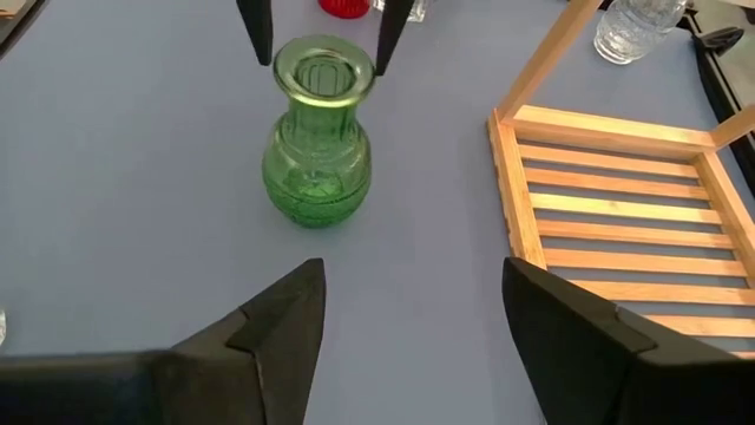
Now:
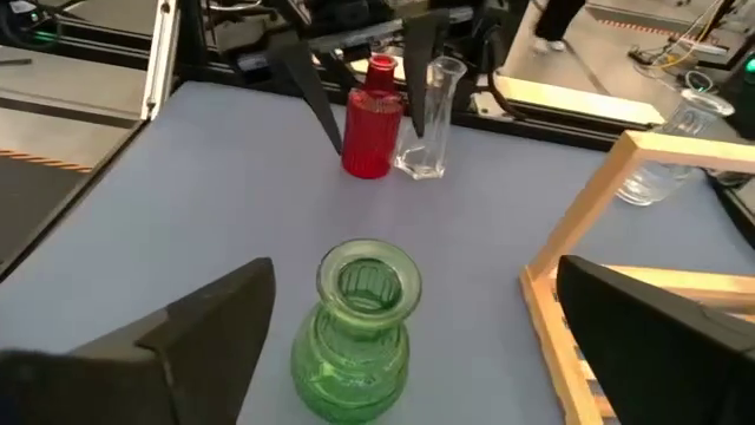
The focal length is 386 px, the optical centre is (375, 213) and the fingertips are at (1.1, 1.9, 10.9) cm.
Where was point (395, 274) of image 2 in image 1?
[350, 66]
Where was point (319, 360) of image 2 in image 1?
[285, 160]
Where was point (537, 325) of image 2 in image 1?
[497, 161]
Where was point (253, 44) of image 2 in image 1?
out of view
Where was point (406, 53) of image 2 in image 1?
out of view
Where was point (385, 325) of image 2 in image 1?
[343, 109]
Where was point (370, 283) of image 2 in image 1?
[328, 79]
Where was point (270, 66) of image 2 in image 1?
out of view
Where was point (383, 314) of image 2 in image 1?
[341, 96]
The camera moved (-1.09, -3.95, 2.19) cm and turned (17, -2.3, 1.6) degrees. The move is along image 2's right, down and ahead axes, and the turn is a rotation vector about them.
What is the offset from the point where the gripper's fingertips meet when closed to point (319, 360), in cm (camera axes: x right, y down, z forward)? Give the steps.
In image 1: (285, 160)
Lens distortion: small
Corrected for the turn = (285, 160) rotated by (-17, 2.3, -1.6) degrees = (301, 278)
Shift in y = 278 - 360 = -82 px
Pixels from centre = 278 - 213 = 65 px
Depth = (focal length * move down - pixels from centre * move ahead) / shift = (386 * (-3.95) - 65 * 2.19) / (-82) = (-1524.7 - 142.35) / (-82) = -1667.05 / (-82) = 20.3 cm
Right of the camera = (x - centre x) * depth / focal length = (319 - 375) * 20.3 / 386 = -2.9 cm
Down from the camera = (y - centre y) * depth / focal length = (360 - 213) * 20.3 / 386 = 7.7 cm
Offset = (right, down, depth) - fingertips = (-2.9, 7.7, 20.3) - (1.1, 1.9, 10.9) = (-4.0, 5.8, 9.4) cm
Between the fingers? no
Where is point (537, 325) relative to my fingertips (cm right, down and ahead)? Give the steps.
In image 1: (497, 161)
Lens distortion: small
Corrected for the turn = (497, 161) rotated by (-17, 2.3, -1.6) degrees = (515, 273)
Shift in y = 273 - 325 = -52 px
Pixels from centre = 273 - 213 = 60 px
Depth = (focal length * move down - pixels from centre * move ahead) / shift = (386 * (-3.95) - 60 * 2.19) / (-52) = (-1524.7 - 131.4) / (-52) = -1656.1 / (-52) = 31.8 cm
Right of the camera = (x - centre x) * depth / focal length = (537 - 375) * 31.8 / 386 = 13.3 cm
Down from the camera = (y - centre y) * depth / focal length = (325 - 213) * 31.8 / 386 = 9.2 cm
Offset = (right, down, depth) - fingertips = (13.3, 9.2, 31.8) - (1.1, 1.9, 10.9) = (12.2, 7.3, 20.9) cm
Between the fingers? no
